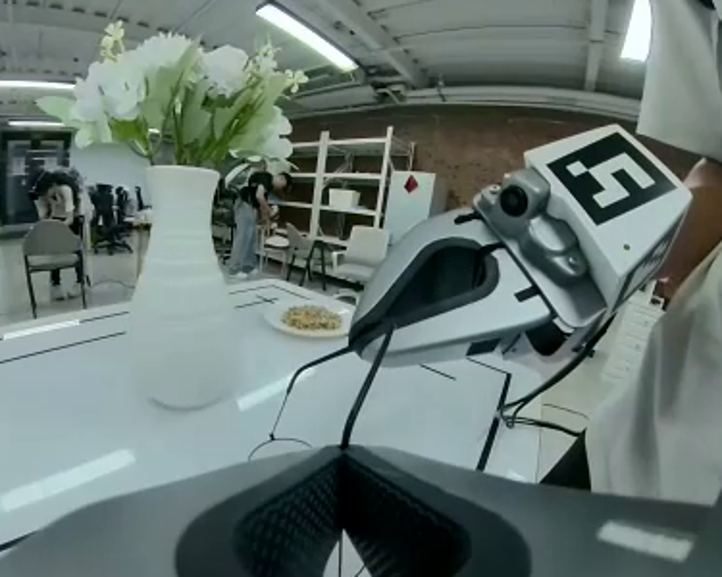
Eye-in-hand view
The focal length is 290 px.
Q: Camera distance of the spot at (395, 181)? Tell me briefly.
A: 3.26 m or so.
Q: How big is the depth gap between the spot at (386, 177) and the white vase at pixel (178, 308)? Tell me briefly.
A: About 3.18 m further away.
Q: Estimate the camera's range to the spot at (335, 287). Tell me briefly.
A: About 3.67 m.
